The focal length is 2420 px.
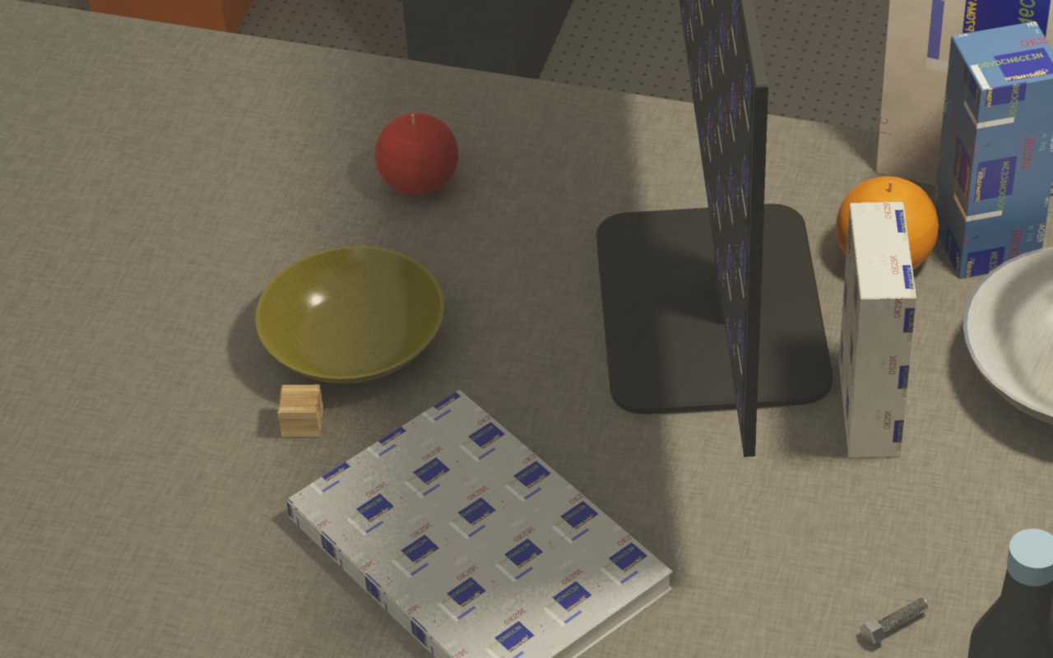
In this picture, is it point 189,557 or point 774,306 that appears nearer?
point 189,557

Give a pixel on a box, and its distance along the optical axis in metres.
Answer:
(995, 147), 1.830 metres

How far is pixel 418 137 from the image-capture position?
6.491 feet

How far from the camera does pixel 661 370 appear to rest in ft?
6.081

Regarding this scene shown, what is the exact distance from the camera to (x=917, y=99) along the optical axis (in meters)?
1.945

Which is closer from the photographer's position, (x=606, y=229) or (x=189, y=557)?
(x=189, y=557)

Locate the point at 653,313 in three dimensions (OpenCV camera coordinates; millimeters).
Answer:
(100, -12, 1897)

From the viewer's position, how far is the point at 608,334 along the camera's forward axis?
188.3cm

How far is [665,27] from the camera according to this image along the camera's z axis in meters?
3.289

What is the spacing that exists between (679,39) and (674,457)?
1547 millimetres

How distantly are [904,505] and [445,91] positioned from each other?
598mm

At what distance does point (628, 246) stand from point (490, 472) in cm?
27.0

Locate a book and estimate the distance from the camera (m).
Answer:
(478, 541), 1.728 m

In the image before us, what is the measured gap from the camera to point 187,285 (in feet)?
6.421

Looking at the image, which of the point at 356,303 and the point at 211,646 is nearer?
the point at 211,646

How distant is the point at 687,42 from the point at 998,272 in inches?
12.03

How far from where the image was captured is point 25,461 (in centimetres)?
183.0

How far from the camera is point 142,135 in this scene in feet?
6.863

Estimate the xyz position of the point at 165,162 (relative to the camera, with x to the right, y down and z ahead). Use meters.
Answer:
(-0.308, -0.142, 2.065)
